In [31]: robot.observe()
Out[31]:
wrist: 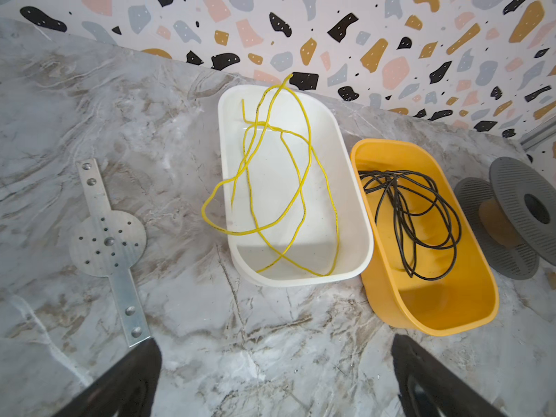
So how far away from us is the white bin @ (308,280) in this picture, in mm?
219 mm.
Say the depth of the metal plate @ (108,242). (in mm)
241 mm.
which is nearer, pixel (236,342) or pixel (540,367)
Pixel (236,342).
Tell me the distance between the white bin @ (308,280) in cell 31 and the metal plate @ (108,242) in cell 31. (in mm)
208 mm.
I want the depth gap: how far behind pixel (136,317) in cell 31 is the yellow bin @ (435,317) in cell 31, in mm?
86 mm.
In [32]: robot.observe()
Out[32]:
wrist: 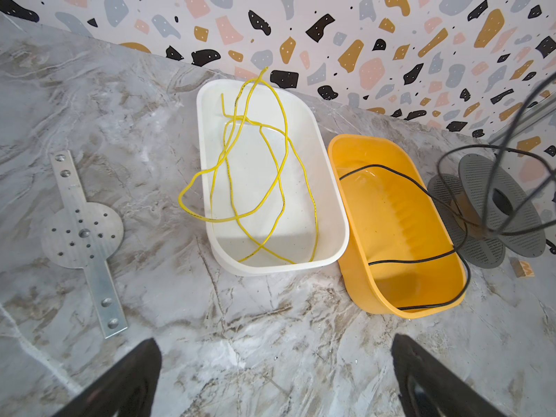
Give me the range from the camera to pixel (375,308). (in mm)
269 mm.
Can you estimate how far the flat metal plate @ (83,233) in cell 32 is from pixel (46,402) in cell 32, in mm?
134 mm.
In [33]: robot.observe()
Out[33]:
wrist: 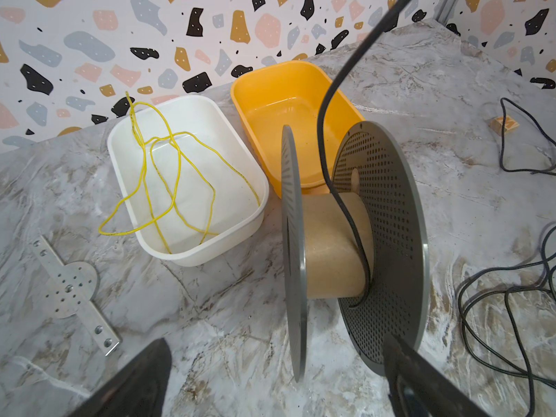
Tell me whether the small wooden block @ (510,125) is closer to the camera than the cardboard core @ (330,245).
No.
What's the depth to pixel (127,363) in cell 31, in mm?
78 mm.
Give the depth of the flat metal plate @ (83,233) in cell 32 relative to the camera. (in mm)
236 mm.
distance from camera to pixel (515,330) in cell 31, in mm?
355 mm.
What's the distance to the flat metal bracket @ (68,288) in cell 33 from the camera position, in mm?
293 mm.
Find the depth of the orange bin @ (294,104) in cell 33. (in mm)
461 mm.
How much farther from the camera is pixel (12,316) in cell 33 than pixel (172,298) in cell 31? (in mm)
42 mm.
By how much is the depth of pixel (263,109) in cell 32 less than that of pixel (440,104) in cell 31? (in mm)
184 mm.
